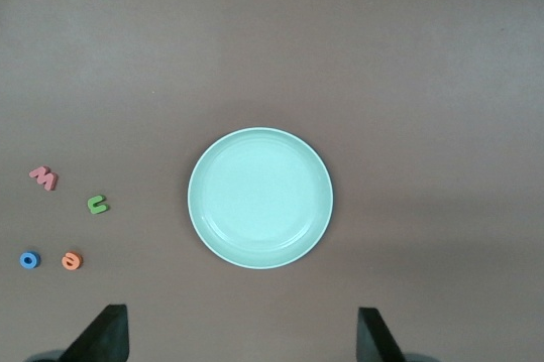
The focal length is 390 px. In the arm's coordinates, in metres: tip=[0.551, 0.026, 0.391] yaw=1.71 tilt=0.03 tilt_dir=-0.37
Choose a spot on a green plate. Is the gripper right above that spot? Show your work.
Green plate: at (260, 197)
Spot straight below the gripper: (265, 177)
Gap right in the image ≈ -0.006 m
Gap up in the image ≈ -0.027 m
Image right, in the arm's axes = (cos(yaw), sin(yaw)) = (cos(1.71), sin(1.71)) = (-0.139, 0.990)
Image up, in the arm's axes = (-sin(yaw), cos(yaw)) = (-0.990, -0.139)
Move = gap right * image right + gap up * image up = -0.006 * (-0.139, 0.990) + (-0.027) * (-0.990, -0.139) = (0.028, -0.002) m
Target = tip + move = (0.551, 0.026) + (0.028, -0.002) = (0.579, 0.024) m
Distance to move = sqrt(0.028^2 + (-0.002)^2) = 0.028 m
Lined up (within 0.02 m)? 0.028 >= 0.02, so no
